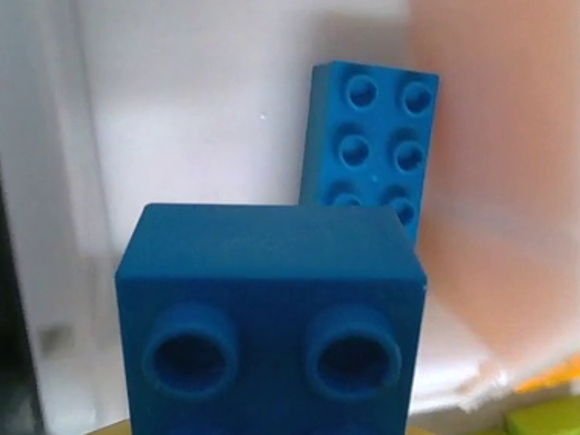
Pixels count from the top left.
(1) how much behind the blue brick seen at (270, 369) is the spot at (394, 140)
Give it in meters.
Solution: The spot at (394, 140) is 0.106 metres farther back.
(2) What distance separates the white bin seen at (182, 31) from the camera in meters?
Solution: It's 0.172 metres away.
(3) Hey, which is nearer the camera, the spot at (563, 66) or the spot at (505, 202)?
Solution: It's the spot at (563, 66).
